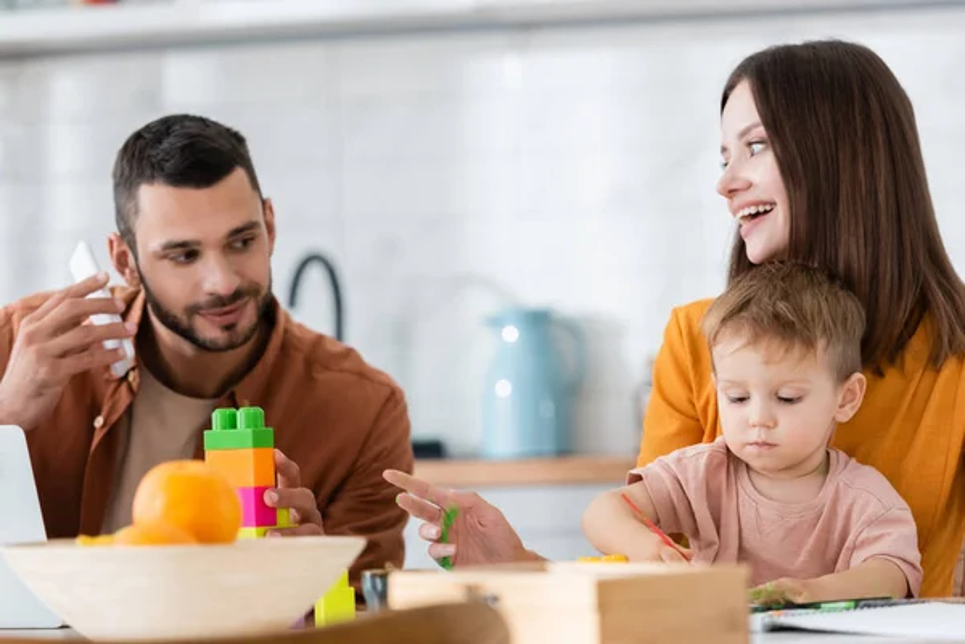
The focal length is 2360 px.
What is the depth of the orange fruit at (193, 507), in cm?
134.9
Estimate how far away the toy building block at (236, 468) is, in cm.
156.5
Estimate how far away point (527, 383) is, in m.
3.383
